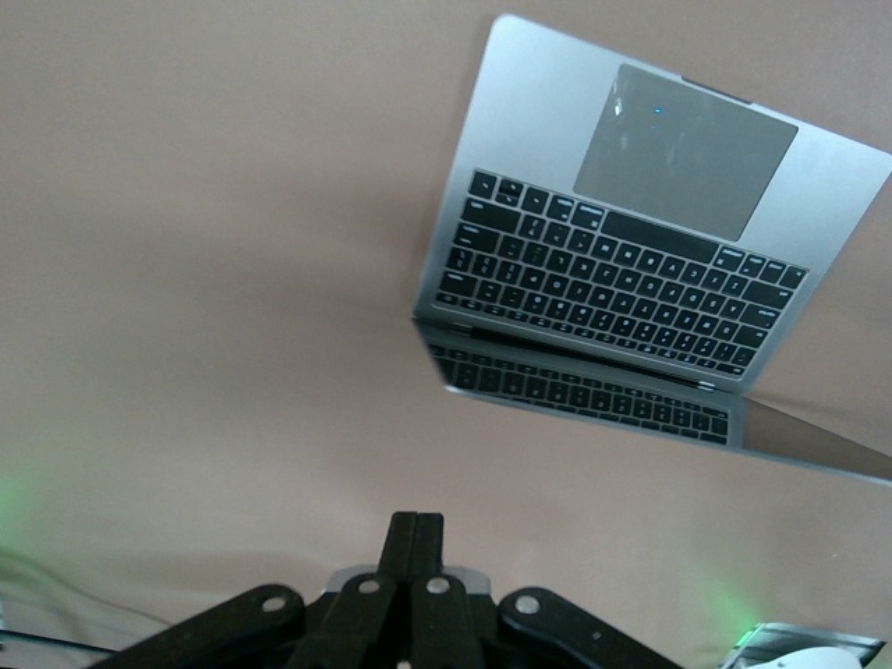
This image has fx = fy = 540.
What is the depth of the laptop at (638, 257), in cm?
38.3
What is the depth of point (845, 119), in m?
0.37
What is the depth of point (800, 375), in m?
0.47
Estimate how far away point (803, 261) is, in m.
0.41
